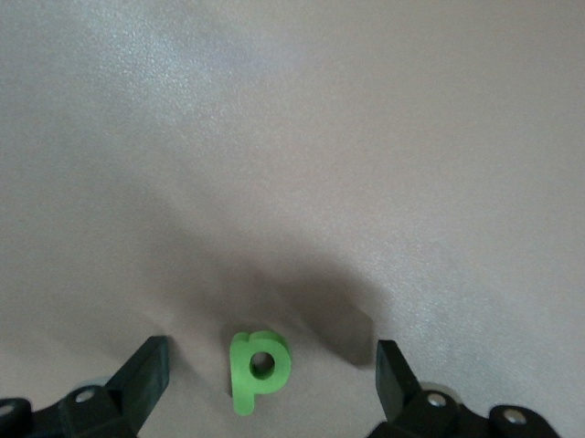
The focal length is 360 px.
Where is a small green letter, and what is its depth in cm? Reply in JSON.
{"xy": [250, 380], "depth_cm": 14.6}
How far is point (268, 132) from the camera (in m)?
0.143
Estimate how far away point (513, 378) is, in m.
0.163
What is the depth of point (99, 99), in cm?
13.7
